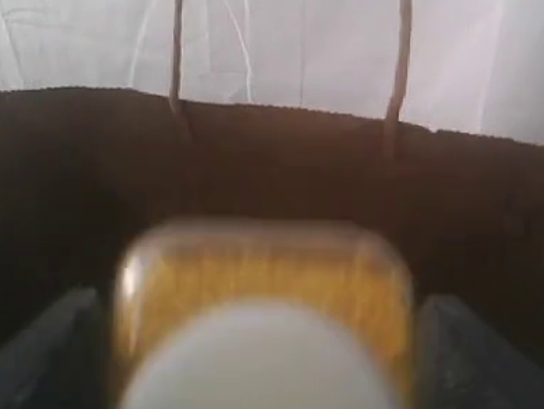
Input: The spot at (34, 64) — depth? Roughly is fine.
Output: 80 centimeters
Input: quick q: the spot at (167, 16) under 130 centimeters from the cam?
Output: yes
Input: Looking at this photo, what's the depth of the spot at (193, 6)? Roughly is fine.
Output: 63 centimeters
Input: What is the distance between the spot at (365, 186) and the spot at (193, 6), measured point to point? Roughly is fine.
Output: 46 centimeters
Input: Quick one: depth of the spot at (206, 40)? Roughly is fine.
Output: 64 centimeters
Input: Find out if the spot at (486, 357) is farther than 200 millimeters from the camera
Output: no
